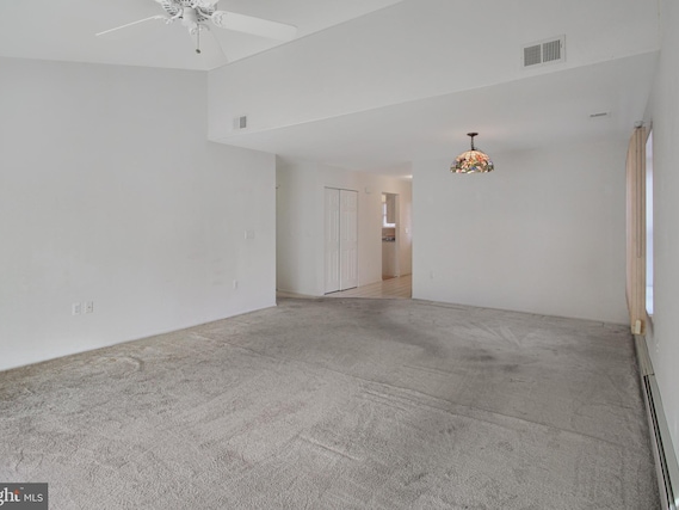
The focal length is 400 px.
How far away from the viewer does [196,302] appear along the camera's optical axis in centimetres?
520

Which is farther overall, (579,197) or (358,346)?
(579,197)

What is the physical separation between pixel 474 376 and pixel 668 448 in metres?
1.40

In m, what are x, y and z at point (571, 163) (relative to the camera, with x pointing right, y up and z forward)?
(3.14, 1.25, 5.29)

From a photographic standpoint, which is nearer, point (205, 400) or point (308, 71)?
point (205, 400)

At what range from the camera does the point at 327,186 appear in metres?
7.31

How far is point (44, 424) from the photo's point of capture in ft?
8.54

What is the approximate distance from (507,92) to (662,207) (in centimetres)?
148

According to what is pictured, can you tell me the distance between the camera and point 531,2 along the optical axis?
2.97m

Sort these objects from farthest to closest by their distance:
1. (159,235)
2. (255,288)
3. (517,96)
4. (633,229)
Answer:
(255,288) → (159,235) → (633,229) → (517,96)

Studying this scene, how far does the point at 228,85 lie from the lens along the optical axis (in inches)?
194

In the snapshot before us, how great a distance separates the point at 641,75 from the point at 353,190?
17.8 ft

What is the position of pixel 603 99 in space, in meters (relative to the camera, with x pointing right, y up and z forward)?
(2.35, 1.38, 3.47)

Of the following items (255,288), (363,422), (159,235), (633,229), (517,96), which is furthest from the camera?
(255,288)

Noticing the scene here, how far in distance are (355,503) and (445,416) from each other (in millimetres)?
1028

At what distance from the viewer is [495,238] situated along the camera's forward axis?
5996mm

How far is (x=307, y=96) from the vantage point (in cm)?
416

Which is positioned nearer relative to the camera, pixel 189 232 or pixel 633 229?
pixel 633 229

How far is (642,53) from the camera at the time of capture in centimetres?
258

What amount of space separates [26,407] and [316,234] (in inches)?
194

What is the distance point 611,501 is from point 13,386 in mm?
4181

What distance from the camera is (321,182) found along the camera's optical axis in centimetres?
718

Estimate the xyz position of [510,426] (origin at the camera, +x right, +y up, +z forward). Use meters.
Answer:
(1.08, -1.09, 2.48)
